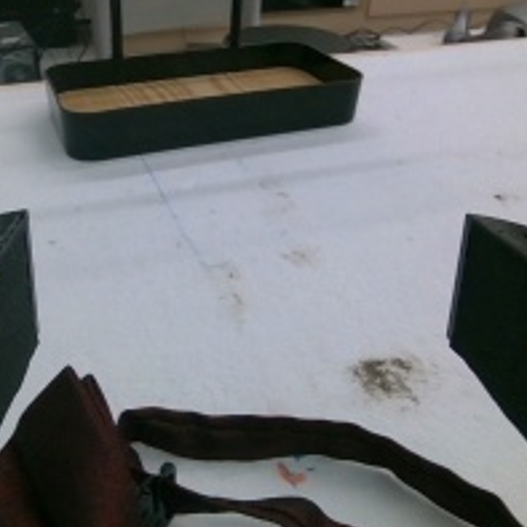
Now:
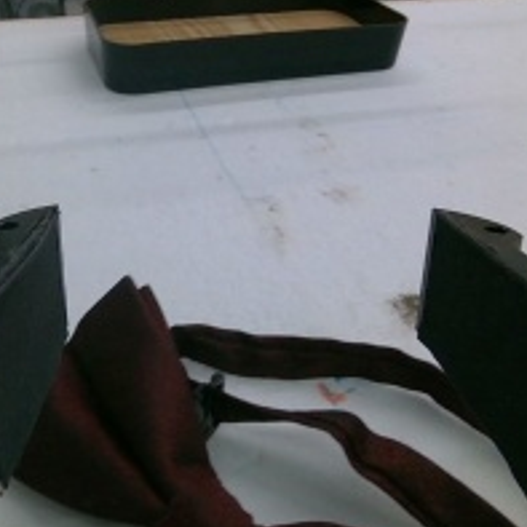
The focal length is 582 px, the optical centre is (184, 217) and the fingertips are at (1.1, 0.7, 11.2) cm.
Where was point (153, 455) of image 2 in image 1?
out of view
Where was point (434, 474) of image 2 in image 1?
out of view
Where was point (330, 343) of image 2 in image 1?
[287, 421]
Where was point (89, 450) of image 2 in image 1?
out of view
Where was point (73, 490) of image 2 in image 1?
out of view
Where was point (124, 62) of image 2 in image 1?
[83, 130]
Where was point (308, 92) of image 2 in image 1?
[269, 151]
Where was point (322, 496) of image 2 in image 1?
out of view
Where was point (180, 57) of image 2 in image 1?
[141, 122]
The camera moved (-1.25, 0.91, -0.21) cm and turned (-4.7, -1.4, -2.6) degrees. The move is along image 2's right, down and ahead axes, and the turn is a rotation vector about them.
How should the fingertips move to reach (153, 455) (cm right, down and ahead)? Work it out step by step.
Match in image 1: out of view, so can't triangulate
Estimated depth ≈ 14.4 cm
Right of the camera = (x − centre x) × depth / focal length = (153 − 184) × 14.4 / 582 = -0.8 cm
Down from the camera = (y − centre y) × depth / focal length = (455 − 217) × 14.4 / 582 = 5.9 cm
Offset = (right, down, depth) − fingertips = (-0.8, 5.9, 14.4) − (1.1, 0.7, 11.2) = (-1.9, 5.2, 3.2) cm
Would closing now pinch that exact spot? no
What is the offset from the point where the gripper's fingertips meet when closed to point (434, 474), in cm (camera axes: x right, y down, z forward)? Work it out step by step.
Match in image 1: out of view, so can't triangulate
Estimated depth ≈ 14.4 cm
Right of the camera = (x − centre x) × depth / focal length = (434 − 184) × 14.4 / 582 = 6.2 cm
Down from the camera = (y − centre y) × depth / focal length = (474 − 217) × 14.4 / 582 = 6.4 cm
Offset = (right, down, depth) − fingertips = (6.2, 6.4, 14.4) − (1.1, 0.7, 11.2) = (5.1, 5.7, 3.2) cm
Would closing now pinch that exact spot? no
